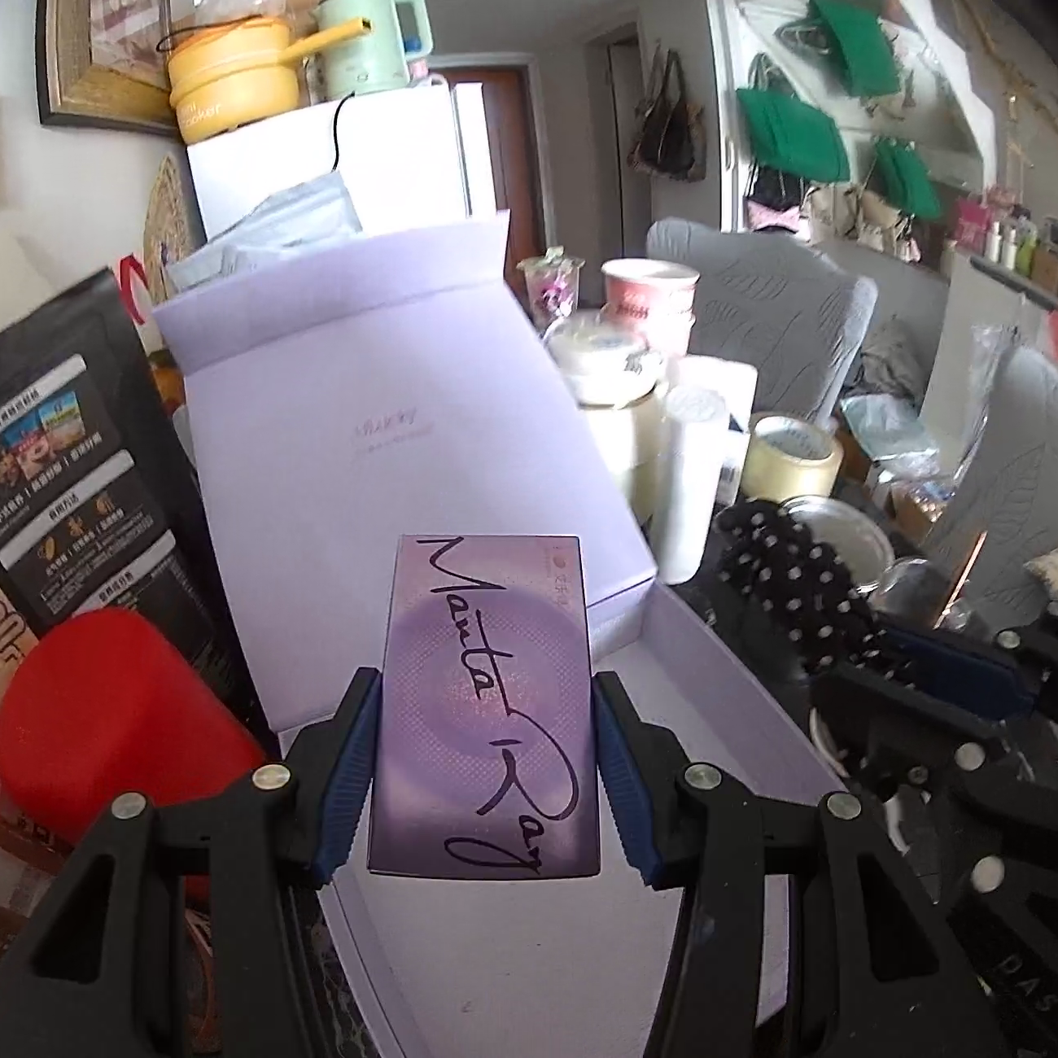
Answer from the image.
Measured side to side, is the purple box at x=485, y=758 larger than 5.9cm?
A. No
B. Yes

A.

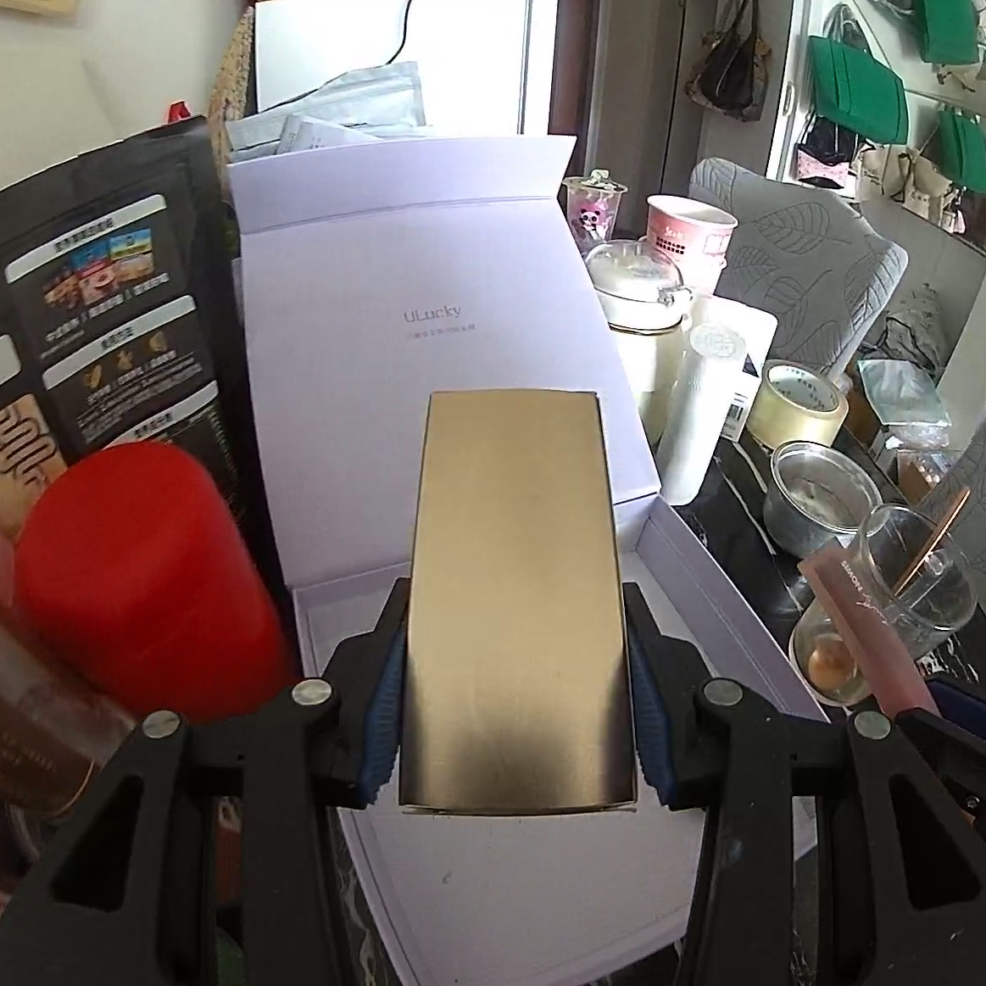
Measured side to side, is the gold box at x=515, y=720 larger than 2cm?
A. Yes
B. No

A.

